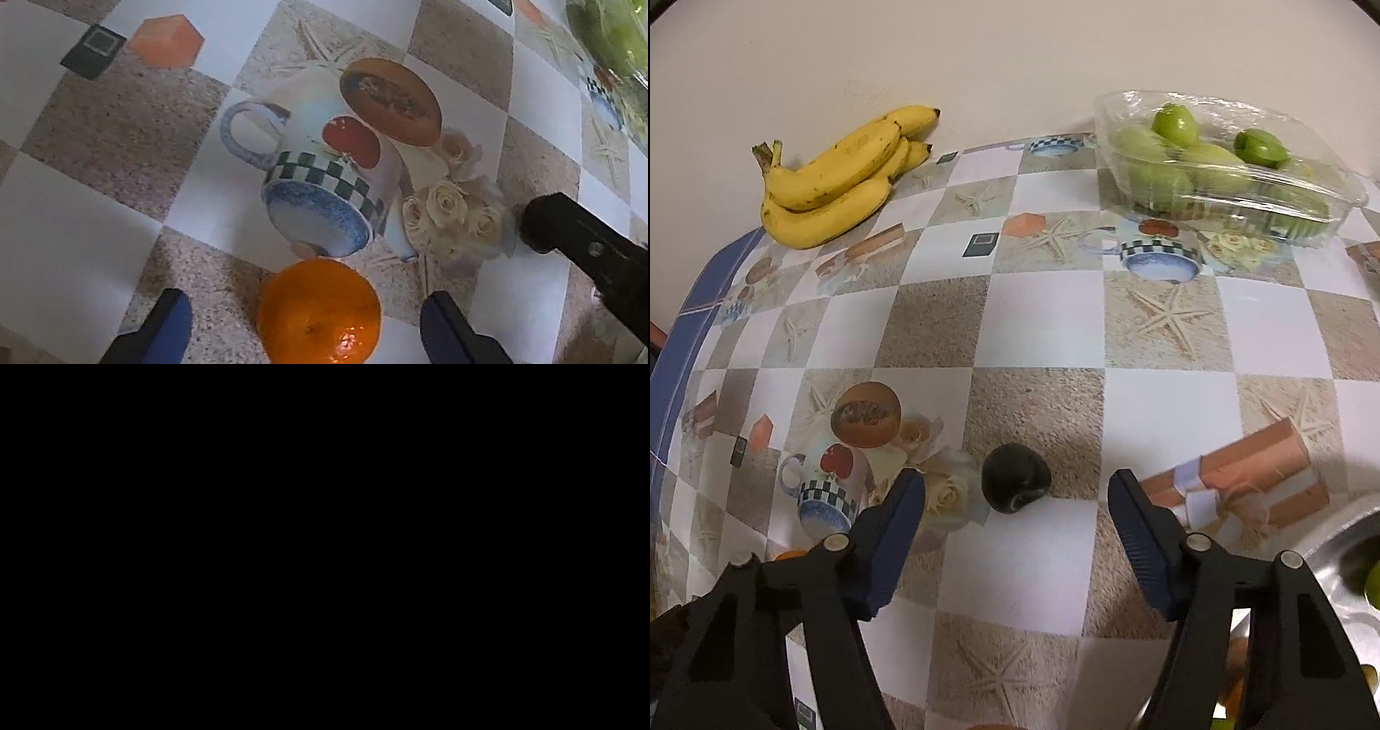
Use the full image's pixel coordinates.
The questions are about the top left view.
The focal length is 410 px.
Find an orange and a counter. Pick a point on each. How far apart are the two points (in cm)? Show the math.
Orange: pixel (318, 320), depth ~ 11.5 cm
Counter: pixel (49, 263), depth ~ 12.4 cm
Offset across the image ~ 9.5 cm
Depth offset = 12.4 - 11.5 = 0.9 cm
Total distance = sqrt(offset across the image**2 + depth offset**2) = sqrt(9.5**2 + 0.9**2) = 9.5 cm
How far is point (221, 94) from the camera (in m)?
0.159
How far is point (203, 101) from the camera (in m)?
0.156
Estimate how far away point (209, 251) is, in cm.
14.2
